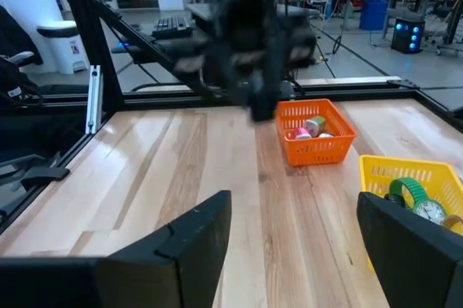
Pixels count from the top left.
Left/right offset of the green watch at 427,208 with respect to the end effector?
Right by 17.0 cm
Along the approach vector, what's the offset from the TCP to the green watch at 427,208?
About 18.1 cm
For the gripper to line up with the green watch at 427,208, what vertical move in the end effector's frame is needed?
Down by 11.2 cm
